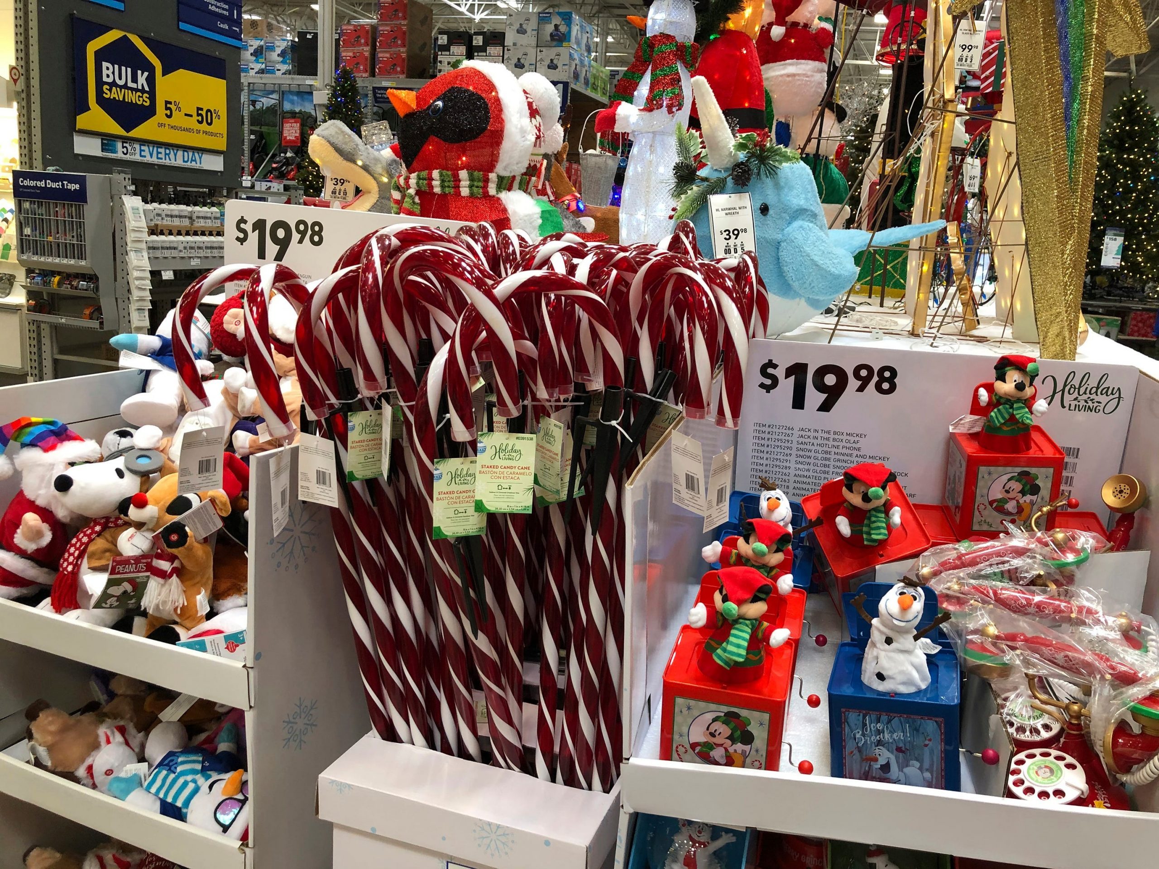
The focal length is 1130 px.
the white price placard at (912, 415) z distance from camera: 1.65 m
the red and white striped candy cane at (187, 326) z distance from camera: 1.42 m
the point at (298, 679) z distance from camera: 1.50 m
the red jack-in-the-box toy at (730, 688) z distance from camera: 1.26 m
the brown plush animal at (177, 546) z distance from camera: 1.62 m
